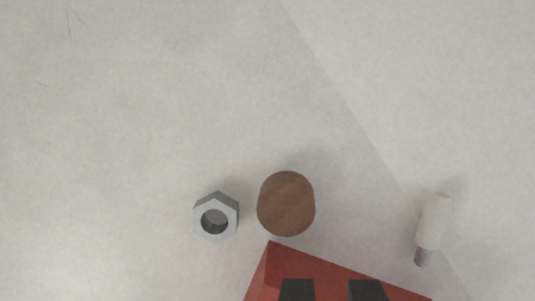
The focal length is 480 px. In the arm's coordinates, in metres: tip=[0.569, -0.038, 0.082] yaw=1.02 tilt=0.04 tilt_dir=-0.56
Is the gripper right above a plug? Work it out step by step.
Plug: pixel (432, 227)
Where the gripper would land: (312, 138)
Error right in the picture ≈ 0.072 m
Error up in the picture ≈ -0.050 m
Picture right, in the arm's axes = (cos(yaw), sin(yaw)) = (cos(1.02), sin(1.02)) = (0.523, 0.852)
Picture up, in the arm's axes = (-sin(yaw), cos(yaw)) = (-0.852, 0.523)
Move = error right × picture right + error up × picture up = 0.072 × (0.523, 0.852) + (-0.050) × (-0.852, 0.523) = (0.080, 0.035) m
Target = tip + move = (0.569, -0.038) + (0.080, 0.035) = (0.649, -0.003) m
Length of the move = √(0.080² + 0.035²) = 0.087 m
Lined up (within 0.02 m)? 0.087 ≥ 0.02, so no
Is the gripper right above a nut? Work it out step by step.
Nut: pixel (213, 229)
Where the gripper would land: (312, 138)
Error right in the picture ≈ -0.058 m
Error up in the picture ≈ -0.056 m
Picture right, in the arm's axes = (cos(yaw), sin(yaw)) = (cos(1.02), sin(1.02)) = (0.523, 0.852)
Picture up, in the arm's axes = (-sin(yaw), cos(yaw)) = (-0.852, 0.523)
Move = error right × picture right + error up × picture up = -0.058 × (0.523, 0.852) + (-0.056) × (-0.852, 0.523) = (0.017, -0.079) m
Target = tip + move = (0.569, -0.038) + (0.017, -0.079) = (0.586, -0.117) m
Length of the move = √(0.017² + (-0.079)²) = 0.081 m
Lined up (within 0.02 m)? 0.081 ≥ 0.02, so no
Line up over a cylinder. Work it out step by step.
Cylinder: pixel (285, 204)
Where the gripper would land: (312, 138)
Error right in the picture ≈ -0.014 m
Error up in the picture ≈ -0.033 m
Picture right, in the arm's axes = (cos(yaw), sin(yaw)) = (cos(1.02), sin(1.02)) = (0.523, 0.852)
Picture up, in the arm's axes = (-sin(yaw), cos(yaw)) = (-0.852, 0.523)
Move = error right × picture right + error up × picture up = -0.014 × (0.523, 0.852) + (-0.033) × (-0.852, 0.523) = (0.021, -0.029) m
Target = tip + move = (0.569, -0.038) + (0.021, -0.029) = (0.590, -0.067) m
Length of the move = √(0.021² + (-0.029)²) = 0.036 m
Lined up to begin with (within 0.02 m)? 0.036 ≥ 0.02, so no
